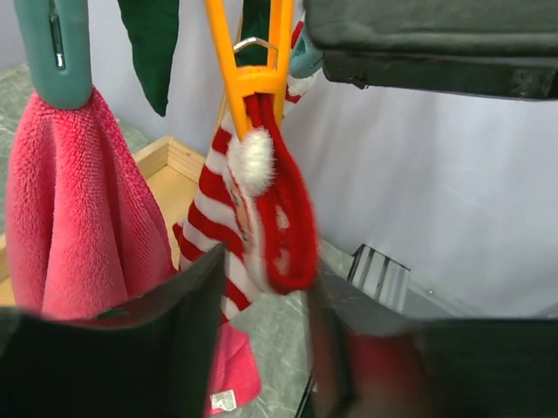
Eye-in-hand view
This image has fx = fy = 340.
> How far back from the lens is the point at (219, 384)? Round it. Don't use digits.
thirty-seven centimetres
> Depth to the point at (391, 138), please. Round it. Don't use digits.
forty-seven centimetres
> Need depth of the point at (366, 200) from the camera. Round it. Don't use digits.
fifty-five centimetres
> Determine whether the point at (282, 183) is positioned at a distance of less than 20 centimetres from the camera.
yep
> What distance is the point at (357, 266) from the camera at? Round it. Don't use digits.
fifty-seven centimetres
